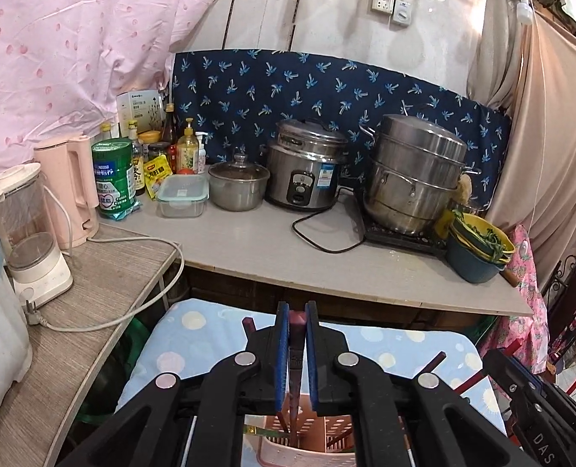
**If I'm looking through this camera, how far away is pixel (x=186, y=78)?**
881 mm

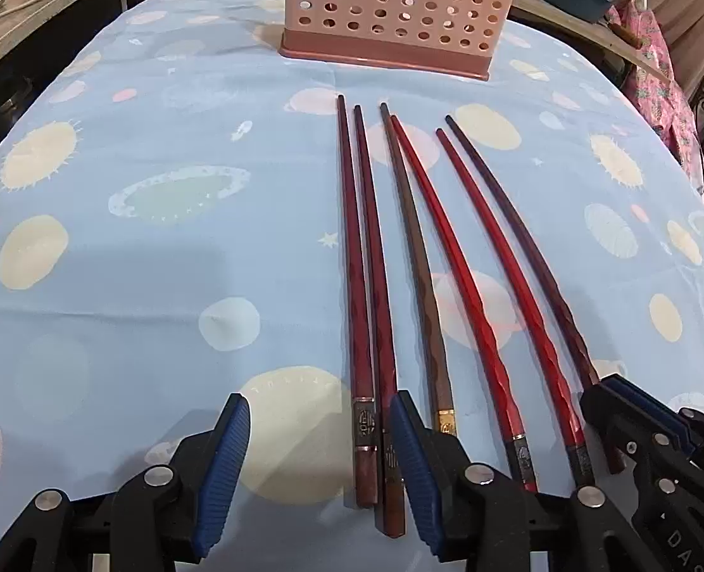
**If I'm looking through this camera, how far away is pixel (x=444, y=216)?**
195 mm

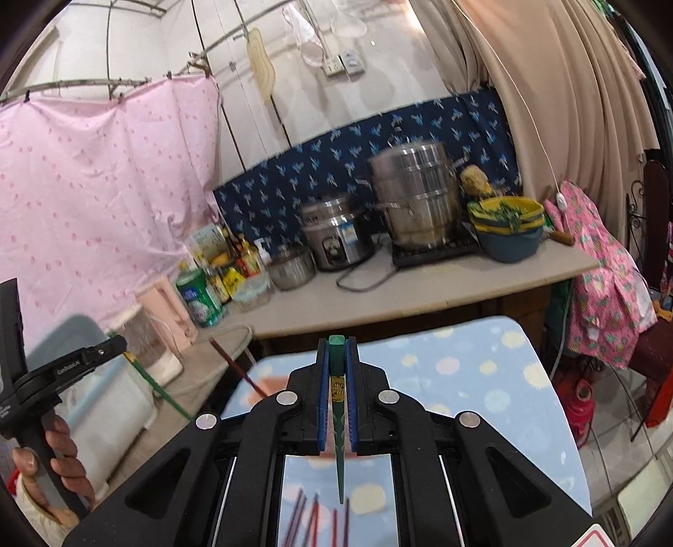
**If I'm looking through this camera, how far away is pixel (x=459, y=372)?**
428 mm

